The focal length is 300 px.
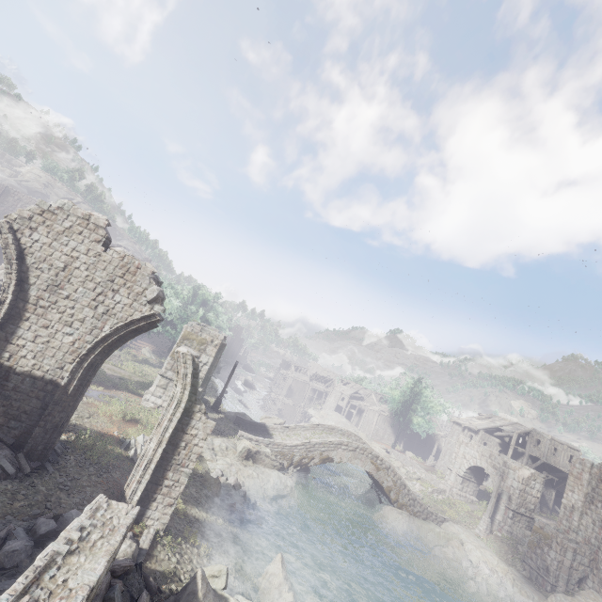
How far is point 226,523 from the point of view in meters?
13.6

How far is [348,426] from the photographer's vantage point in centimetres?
5284

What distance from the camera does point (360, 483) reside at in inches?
1168

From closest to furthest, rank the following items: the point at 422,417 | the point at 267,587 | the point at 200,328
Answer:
the point at 267,587 < the point at 200,328 < the point at 422,417

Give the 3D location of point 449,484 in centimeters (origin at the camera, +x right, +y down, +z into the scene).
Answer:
(1583, 1965, 3216)

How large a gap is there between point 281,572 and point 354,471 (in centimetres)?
2973

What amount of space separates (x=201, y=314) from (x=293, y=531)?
84.7ft

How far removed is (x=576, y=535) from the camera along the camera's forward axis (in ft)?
72.3

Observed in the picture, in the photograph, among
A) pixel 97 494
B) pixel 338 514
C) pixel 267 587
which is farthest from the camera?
pixel 338 514

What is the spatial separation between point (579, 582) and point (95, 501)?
31.8m

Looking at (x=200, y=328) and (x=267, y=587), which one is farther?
(x=200, y=328)

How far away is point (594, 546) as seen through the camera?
68.9ft

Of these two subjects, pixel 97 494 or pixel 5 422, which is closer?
pixel 5 422

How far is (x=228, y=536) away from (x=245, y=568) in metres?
1.43

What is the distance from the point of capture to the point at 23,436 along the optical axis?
9.10m

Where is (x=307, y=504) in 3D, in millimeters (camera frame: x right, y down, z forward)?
(439, 14610, 21594)

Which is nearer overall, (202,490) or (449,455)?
(202,490)

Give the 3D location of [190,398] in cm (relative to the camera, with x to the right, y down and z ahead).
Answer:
(-382, 336, 1040)

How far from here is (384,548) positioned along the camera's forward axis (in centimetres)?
2022

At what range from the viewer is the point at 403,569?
18828 millimetres

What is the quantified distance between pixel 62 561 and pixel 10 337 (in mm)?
7445

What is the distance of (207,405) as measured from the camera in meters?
28.3

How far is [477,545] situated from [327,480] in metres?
12.4
